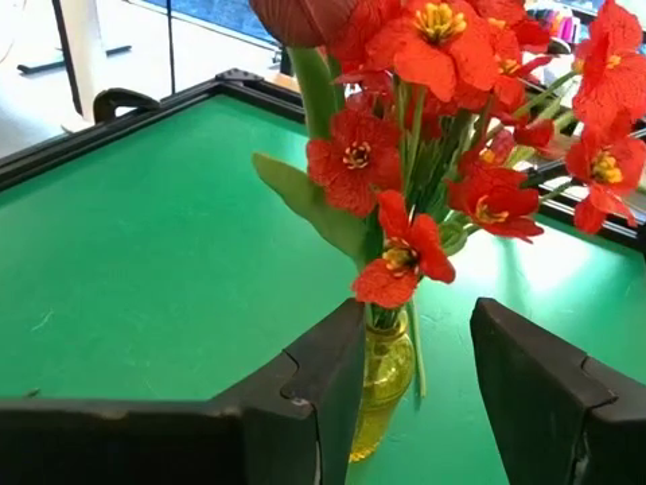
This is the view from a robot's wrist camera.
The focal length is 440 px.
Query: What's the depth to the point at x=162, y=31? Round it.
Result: 348 cm
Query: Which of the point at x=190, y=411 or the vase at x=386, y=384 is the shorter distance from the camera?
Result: the point at x=190, y=411
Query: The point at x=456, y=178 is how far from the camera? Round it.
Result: 13 cm
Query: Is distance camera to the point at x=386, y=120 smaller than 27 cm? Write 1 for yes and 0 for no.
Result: 1
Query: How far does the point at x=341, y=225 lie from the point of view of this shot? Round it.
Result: 16 cm
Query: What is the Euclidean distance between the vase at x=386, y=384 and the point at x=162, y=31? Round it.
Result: 388 cm
